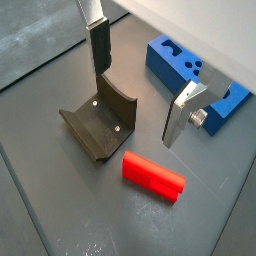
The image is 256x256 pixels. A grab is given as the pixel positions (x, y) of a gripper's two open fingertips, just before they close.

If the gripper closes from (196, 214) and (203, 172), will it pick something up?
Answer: No

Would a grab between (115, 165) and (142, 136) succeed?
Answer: No

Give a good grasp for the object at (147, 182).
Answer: [[137, 198], [165, 166]]

